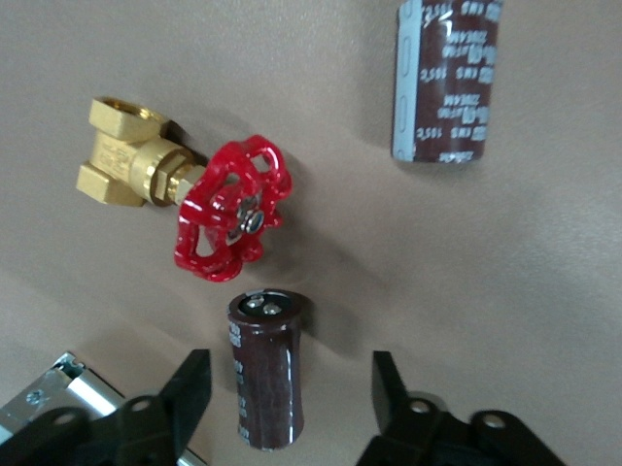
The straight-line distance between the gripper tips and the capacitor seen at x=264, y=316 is 3.8 centimeters.
